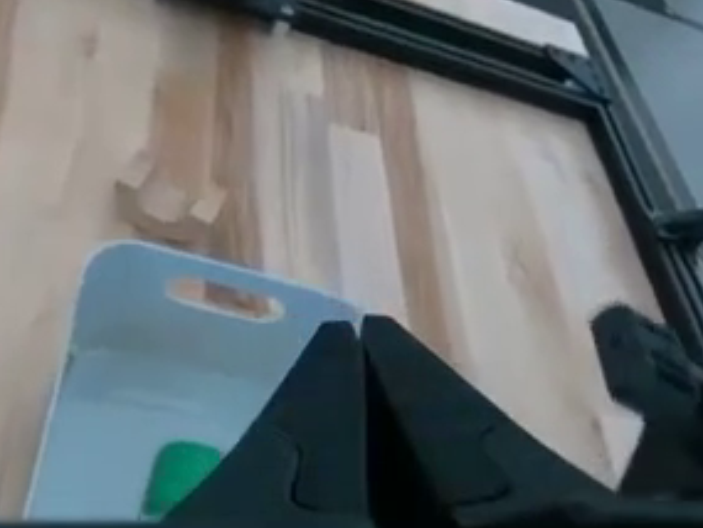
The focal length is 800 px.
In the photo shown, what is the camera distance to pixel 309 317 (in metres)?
0.38

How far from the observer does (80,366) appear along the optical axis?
38.0 centimetres

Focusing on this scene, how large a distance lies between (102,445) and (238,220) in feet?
0.58

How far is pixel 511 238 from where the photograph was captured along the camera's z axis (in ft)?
1.99

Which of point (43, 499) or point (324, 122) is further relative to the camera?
point (324, 122)

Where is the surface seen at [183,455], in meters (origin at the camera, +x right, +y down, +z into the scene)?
(-0.078, 0.088, 0.367)

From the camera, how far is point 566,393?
1.741 ft

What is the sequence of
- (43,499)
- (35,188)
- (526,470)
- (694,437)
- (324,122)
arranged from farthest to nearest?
(324,122), (35,188), (694,437), (43,499), (526,470)

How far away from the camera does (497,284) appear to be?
0.56 metres

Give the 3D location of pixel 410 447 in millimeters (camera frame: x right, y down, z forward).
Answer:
(5, 16, 74)

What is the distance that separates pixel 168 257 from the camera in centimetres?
35.0

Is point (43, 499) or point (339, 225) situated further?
point (339, 225)

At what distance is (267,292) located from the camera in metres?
0.37

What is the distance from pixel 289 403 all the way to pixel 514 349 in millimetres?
469

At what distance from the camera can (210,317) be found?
379 mm

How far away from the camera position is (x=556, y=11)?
3.00 meters

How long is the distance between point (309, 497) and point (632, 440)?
20.13 inches

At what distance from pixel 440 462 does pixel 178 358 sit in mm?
347

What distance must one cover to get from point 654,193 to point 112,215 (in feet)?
1.53

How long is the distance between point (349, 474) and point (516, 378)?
46.7 cm

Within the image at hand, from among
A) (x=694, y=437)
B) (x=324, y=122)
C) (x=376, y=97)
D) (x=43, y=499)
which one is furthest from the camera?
(x=376, y=97)

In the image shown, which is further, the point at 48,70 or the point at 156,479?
the point at 48,70

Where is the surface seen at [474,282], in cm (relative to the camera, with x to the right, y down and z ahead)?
(8.2, 1.2, 55.6)
